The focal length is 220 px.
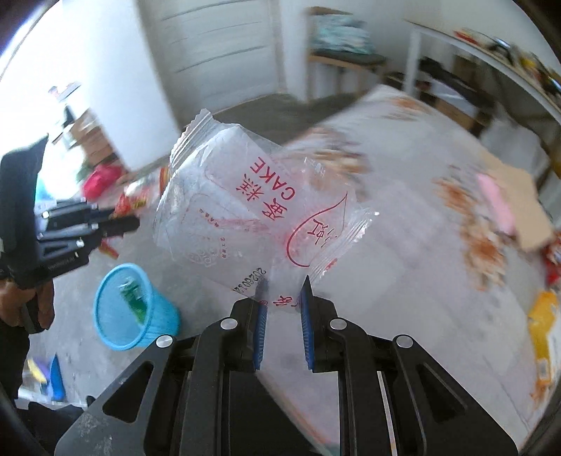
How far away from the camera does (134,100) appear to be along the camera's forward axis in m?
0.76

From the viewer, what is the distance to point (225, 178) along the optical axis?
0.288 ft

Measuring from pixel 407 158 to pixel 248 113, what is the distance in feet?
4.08

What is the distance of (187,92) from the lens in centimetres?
109.3

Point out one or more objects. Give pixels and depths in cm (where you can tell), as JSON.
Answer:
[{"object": "chair", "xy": [344, 56], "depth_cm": 81.3}, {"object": "clear cake wrapper", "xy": [252, 196]}, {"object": "yellow box", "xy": [545, 316]}, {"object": "blue bin", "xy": [133, 309], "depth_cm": 49.3}, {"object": "red can", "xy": [554, 260]}, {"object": "floral cloth", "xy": [403, 246], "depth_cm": 20.2}]

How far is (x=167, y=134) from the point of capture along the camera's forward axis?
102.9cm

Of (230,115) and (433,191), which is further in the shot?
(230,115)

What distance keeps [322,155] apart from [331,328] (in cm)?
24.8

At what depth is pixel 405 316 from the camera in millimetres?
165

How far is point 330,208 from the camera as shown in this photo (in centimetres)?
10.5

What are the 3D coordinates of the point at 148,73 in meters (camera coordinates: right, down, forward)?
(-0.670, -0.791, 0.694)

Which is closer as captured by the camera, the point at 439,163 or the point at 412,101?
the point at 439,163

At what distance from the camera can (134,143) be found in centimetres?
95.2

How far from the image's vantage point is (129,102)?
75.5 cm

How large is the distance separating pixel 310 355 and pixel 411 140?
364 mm

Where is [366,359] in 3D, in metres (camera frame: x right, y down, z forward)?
(0.026, 0.040, 0.056)

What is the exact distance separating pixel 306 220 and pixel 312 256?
0.061 ft

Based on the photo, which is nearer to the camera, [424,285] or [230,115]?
[424,285]
